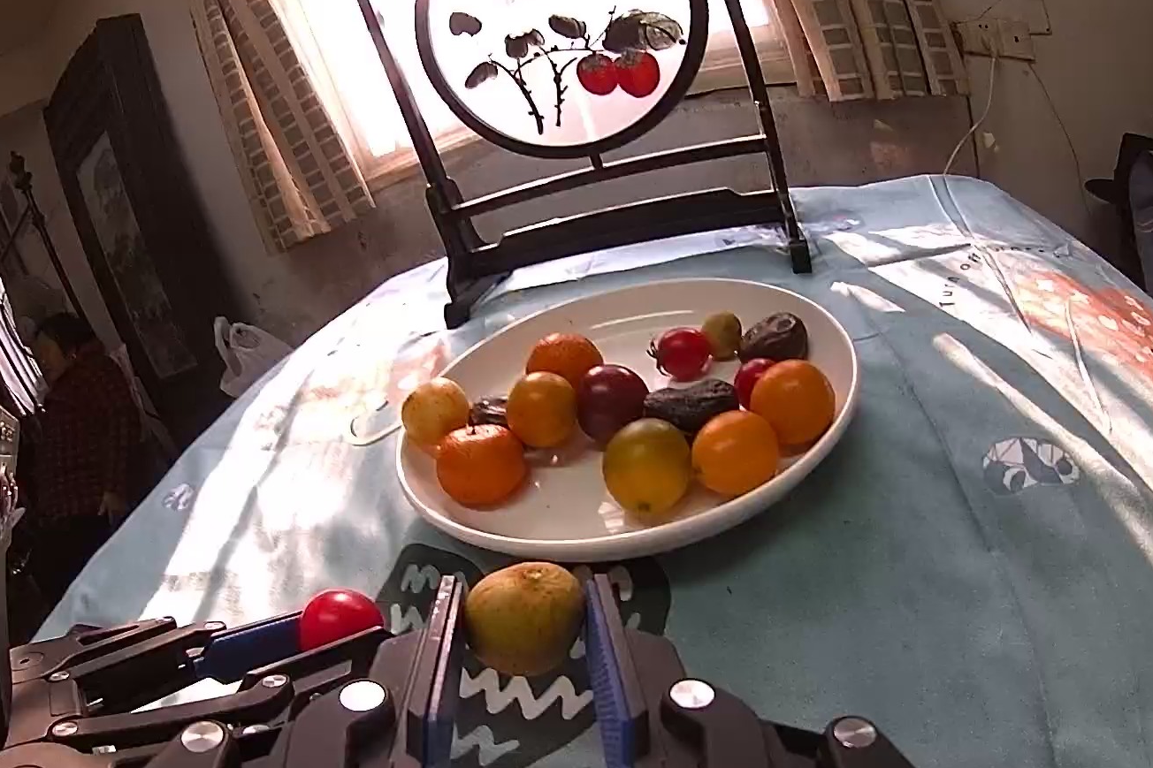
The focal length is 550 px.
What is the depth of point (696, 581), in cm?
20.4
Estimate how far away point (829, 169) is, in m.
0.87
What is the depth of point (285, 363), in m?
0.63
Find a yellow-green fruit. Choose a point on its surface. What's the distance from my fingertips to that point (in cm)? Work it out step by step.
Where the fingertips would meet: at (533, 605), depth: about 12.9 cm
Yellow-green fruit: at (523, 617), depth: about 11.1 cm
Forward = object depth - fingertip depth = 11.1 - 12.9 = -1.8 cm
Right of the fingertips: about -0.2 cm
Down from the fingertips: about -0.3 cm
Total distance = sqrt(forward^2 + right^2 + down^2) = sqrt((-1.8)^2 + (-0.2)^2 + (-0.3)^2) = 1.8 cm
